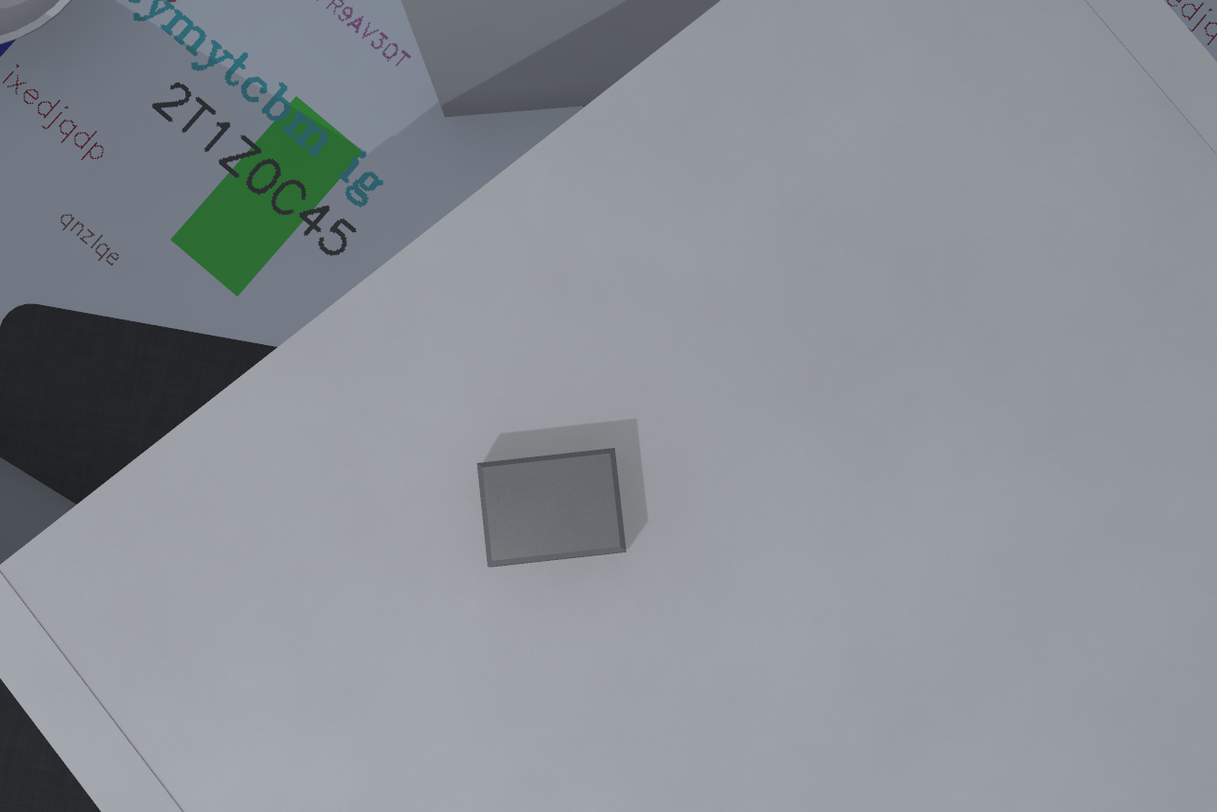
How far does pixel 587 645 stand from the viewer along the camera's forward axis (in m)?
0.447

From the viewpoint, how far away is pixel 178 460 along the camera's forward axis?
1.485 feet

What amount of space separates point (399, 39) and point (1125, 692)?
1.370 ft

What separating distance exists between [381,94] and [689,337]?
316 mm

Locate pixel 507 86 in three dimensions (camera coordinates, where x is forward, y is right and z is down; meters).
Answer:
(0.688, -0.038, -0.121)

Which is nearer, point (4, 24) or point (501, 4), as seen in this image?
point (501, 4)

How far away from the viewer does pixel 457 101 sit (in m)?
0.704

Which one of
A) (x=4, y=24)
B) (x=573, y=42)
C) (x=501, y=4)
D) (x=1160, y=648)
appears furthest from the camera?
(x=4, y=24)

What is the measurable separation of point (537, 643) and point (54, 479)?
335 mm

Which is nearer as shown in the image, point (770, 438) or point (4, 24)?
point (770, 438)

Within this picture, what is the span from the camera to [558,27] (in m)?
0.622

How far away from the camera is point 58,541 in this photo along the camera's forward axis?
0.451 meters

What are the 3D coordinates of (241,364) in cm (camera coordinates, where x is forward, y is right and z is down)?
(71.8, -14.6, -1.6)

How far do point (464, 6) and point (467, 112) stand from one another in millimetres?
130

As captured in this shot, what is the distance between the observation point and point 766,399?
453mm

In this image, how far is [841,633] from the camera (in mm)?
447

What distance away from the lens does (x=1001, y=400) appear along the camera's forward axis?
0.453 metres

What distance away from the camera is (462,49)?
639 millimetres

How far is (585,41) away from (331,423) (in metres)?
0.238

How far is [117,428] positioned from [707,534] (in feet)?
1.132

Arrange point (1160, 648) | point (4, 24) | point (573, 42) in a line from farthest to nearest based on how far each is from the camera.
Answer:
point (4, 24)
point (573, 42)
point (1160, 648)

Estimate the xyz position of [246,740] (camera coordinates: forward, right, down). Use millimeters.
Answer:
(446, -89, 82)

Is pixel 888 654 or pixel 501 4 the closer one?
pixel 888 654
